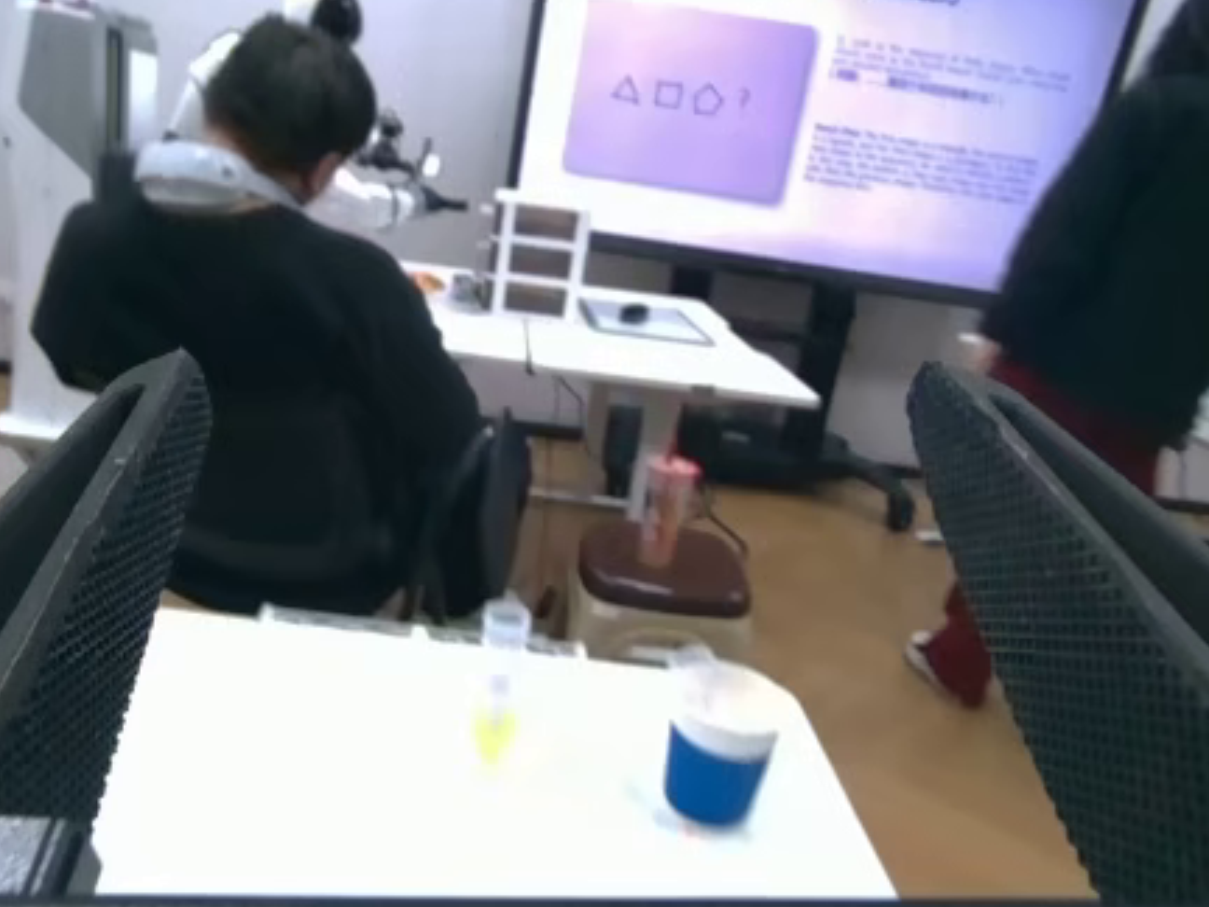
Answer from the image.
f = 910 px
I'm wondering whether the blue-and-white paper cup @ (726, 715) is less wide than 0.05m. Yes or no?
No.

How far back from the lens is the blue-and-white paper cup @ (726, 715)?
Approximately 0.580m.

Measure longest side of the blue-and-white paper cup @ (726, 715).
Approximately 0.104m.

